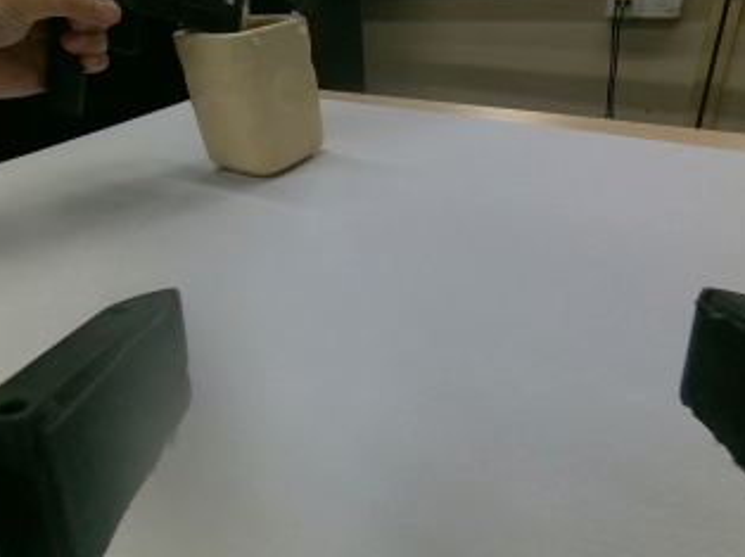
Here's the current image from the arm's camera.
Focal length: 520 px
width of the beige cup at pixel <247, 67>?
96 millimetres wide.
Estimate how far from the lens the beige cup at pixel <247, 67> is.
363 millimetres or so.
